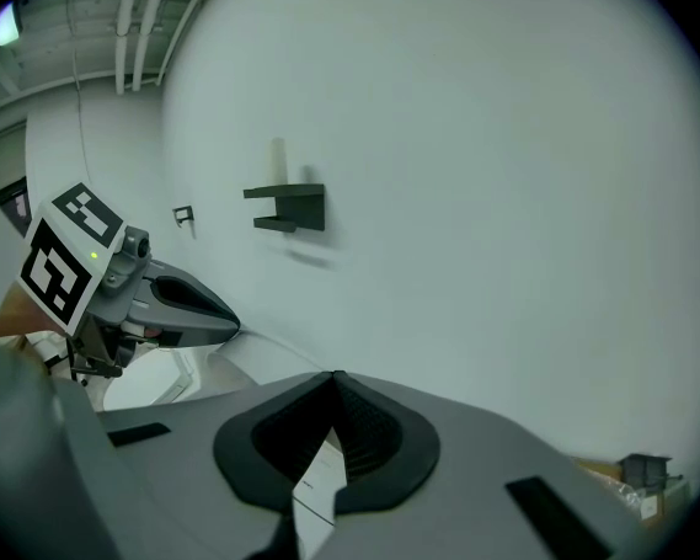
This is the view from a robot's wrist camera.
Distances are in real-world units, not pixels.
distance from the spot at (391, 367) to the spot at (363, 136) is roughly 48 cm
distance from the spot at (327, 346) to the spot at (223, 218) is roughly 66 cm
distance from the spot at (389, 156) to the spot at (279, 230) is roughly 24 cm
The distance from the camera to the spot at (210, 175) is 62 cm.
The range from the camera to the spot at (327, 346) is 53 cm.
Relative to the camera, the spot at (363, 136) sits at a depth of 27 cm.
